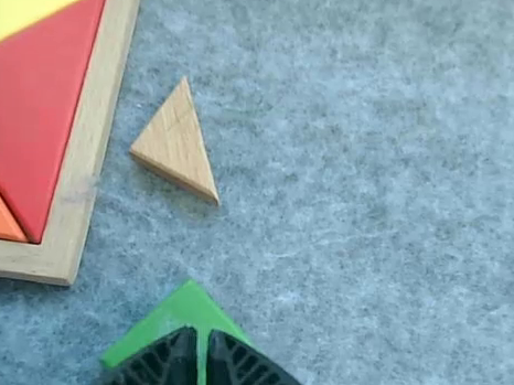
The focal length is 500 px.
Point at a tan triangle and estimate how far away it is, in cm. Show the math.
Pixel: (177, 143)
Edges: (134, 158), (202, 140)
Size in the image = sqrt((202 - 134)^2 + (158 - 140)^2) = 70 px
Real size: about 2.3 cm
Depth = focal length * real size / size in the image = 500 * 2.3 / 70 = 16.4 cm
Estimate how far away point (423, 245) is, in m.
0.17
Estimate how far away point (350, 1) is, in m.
0.19
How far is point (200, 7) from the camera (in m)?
0.19
